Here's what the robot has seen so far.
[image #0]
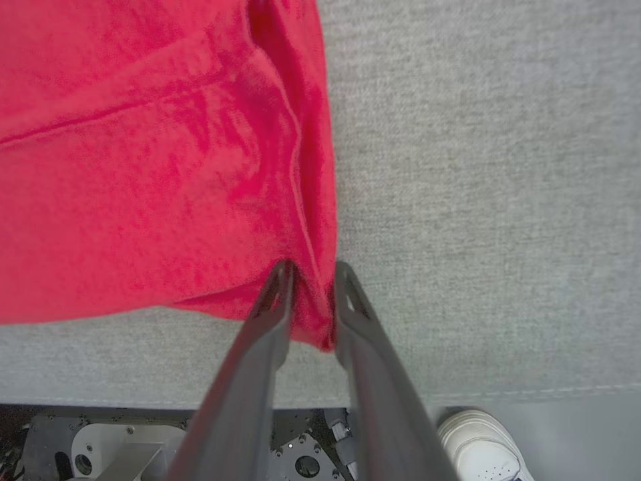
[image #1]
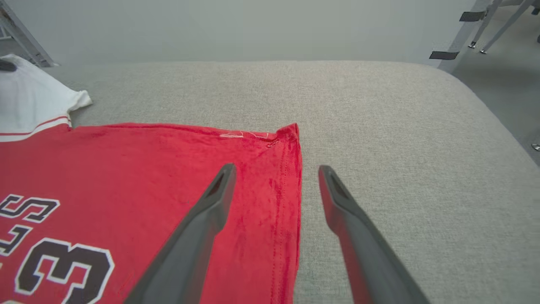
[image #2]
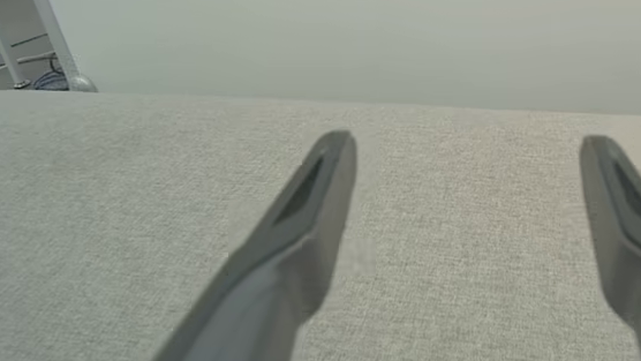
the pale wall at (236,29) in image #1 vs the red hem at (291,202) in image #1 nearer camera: the red hem
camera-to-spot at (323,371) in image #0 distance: 120 mm
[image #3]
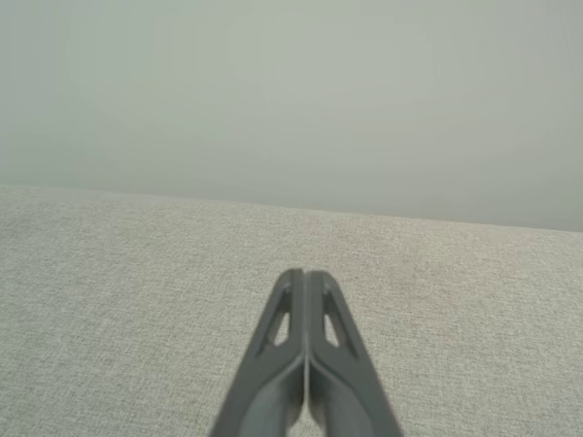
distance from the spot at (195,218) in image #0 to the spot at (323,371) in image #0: 71 mm
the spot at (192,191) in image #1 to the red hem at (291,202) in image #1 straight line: 91 mm
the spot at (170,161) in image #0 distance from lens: 97 mm
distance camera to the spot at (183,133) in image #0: 95 mm
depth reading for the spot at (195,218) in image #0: 101 mm
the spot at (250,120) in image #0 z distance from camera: 94 mm
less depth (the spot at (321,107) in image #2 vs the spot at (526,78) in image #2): the spot at (321,107) in image #2
